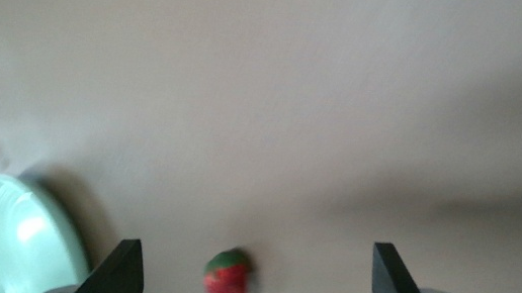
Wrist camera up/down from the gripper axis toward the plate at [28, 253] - down
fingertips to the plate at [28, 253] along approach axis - 0.27 meters
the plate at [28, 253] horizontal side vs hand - left
